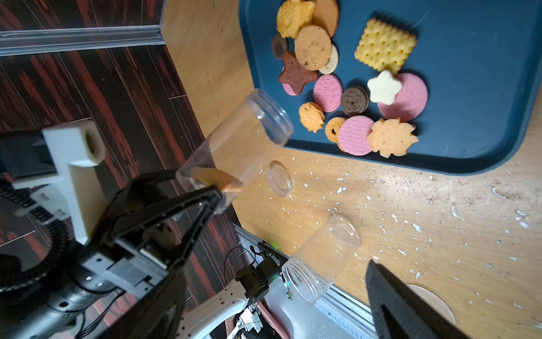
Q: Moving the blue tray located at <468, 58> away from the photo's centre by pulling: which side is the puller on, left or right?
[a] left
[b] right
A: b
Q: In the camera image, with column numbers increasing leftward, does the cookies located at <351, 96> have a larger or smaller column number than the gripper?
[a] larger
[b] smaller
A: b
